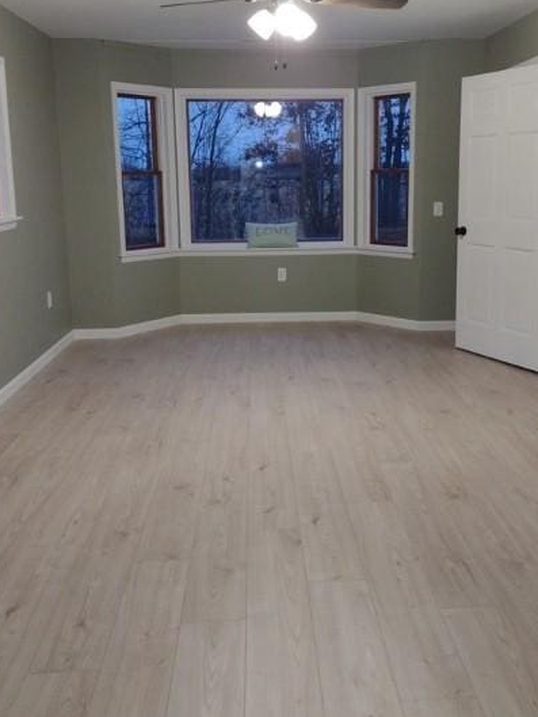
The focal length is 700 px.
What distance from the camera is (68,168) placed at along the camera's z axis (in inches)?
234

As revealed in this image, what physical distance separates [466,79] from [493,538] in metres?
3.73

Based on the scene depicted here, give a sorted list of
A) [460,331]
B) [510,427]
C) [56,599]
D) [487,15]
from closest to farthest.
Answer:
[56,599]
[510,427]
[487,15]
[460,331]

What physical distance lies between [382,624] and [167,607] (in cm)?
74

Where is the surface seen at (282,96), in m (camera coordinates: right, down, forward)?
(0.13, -2.46, 6.37)

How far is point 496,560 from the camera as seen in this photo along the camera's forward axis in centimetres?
269

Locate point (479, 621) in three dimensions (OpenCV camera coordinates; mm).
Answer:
(696, 864, 2342)

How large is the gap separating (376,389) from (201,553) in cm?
226

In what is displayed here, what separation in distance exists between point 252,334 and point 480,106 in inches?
109

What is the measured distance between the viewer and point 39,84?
17.7ft

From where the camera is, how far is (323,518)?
3069 millimetres

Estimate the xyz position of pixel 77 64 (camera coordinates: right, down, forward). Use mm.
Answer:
(-1598, -2461, 5729)

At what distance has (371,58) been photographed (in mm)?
6080

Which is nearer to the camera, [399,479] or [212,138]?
[399,479]

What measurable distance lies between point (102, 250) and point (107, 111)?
118 cm

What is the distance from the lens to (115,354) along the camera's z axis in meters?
5.79

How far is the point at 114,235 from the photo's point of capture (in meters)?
6.11

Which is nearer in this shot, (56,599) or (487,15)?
(56,599)

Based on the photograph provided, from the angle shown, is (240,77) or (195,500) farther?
(240,77)

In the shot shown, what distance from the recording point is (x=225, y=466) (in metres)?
3.63

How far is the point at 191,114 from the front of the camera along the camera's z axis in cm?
645

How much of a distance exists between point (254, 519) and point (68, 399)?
2.14 m

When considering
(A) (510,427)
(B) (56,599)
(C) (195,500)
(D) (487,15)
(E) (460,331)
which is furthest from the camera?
(E) (460,331)
